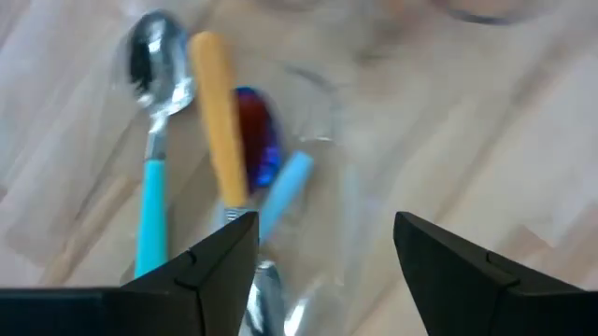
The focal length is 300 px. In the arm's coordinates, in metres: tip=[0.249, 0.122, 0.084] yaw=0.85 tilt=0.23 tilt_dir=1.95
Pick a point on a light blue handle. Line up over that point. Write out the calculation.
Light blue handle: at (284, 186)
Spot straight below the gripper: (302, 178)
Gap right in the picture ≈ -0.012 m
Gap up in the picture ≈ -0.006 m
Picture right, in the arm's axes = (cos(yaw), sin(yaw)) = (cos(0.85), sin(0.85)) = (0.660, 0.751)
Picture up, in the arm's axes = (-sin(yaw), cos(yaw)) = (-0.751, 0.660)
Move = gap right · picture right + gap up · picture up = -0.012 · (0.660, 0.751) + (-0.006) · (-0.751, 0.660) = (-0.003, -0.013) m
Goal = tip + move = (0.249, 0.122) + (-0.003, -0.013) = (0.246, 0.109) m
Length of the move = √((-0.003)² + (-0.013)²) = 0.013 m
Lined up already (within 0.02 m)? 0.013 < 0.02, so yes
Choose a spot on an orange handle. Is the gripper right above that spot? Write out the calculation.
Orange handle: at (218, 120)
Spot straight below the gripper: (302, 178)
Gap right in the picture ≈ -0.051 m
Gap up in the picture ≈ 0.038 m
Picture right, in the arm's axes = (cos(yaw), sin(yaw)) = (cos(0.85), sin(0.85)) = (0.660, 0.751)
Picture up, in the arm's axes = (-sin(yaw), cos(yaw)) = (-0.751, 0.660)
Move = gap right · picture right + gap up · picture up = -0.051 · (0.660, 0.751) + 0.038 · (-0.751, 0.660) = (-0.062, -0.013) m
Goal = tip + move = (0.249, 0.122) + (-0.062, -0.013) = (0.187, 0.109) m
Length of the move = √((-0.062)² + (-0.013)²) = 0.063 m
Lined up (within 0.02 m)? 0.063 ≥ 0.02, so no
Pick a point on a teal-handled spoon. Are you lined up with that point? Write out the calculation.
Teal-handled spoon: at (152, 141)
Spot straight below the gripper: (302, 178)
Gap right in the picture ≈ -0.096 m
Gap up in the picture ≈ 0.026 m
Picture right, in the arm's axes = (cos(yaw), sin(yaw)) = (cos(0.85), sin(0.85)) = (0.660, 0.751)
Picture up, in the arm's axes = (-sin(yaw), cos(yaw)) = (-0.751, 0.660)
Move = gap right · picture right + gap up · picture up = -0.096 · (0.660, 0.751) + 0.026 · (-0.751, 0.660) = (-0.083, -0.055) m
Goal = tip + move = (0.249, 0.122) + (-0.083, -0.055) = (0.166, 0.067) m
Length of the move = √((-0.083)² + (-0.055)²) = 0.100 m
Lined up (within 0.02 m)? 0.100 ≥ 0.02, so no
